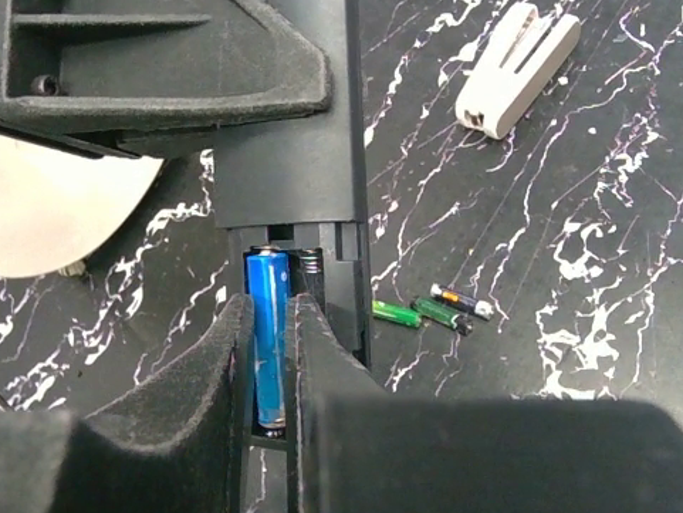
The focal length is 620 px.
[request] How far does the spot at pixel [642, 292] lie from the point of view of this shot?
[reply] Approximately 0.382 m.
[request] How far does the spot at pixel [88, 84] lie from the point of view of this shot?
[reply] Approximately 0.152 m.
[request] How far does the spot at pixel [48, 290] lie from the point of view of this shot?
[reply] Approximately 0.556 m.
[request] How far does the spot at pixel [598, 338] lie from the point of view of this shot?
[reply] Approximately 0.380 m.
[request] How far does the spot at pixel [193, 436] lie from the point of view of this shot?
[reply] Approximately 0.064 m.
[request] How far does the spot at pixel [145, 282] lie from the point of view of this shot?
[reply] Approximately 0.519 m.
